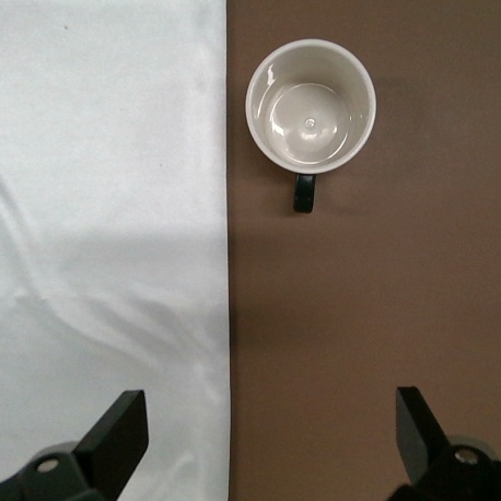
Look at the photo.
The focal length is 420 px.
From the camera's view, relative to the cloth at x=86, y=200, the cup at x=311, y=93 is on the right.
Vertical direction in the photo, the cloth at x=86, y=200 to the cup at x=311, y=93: up.
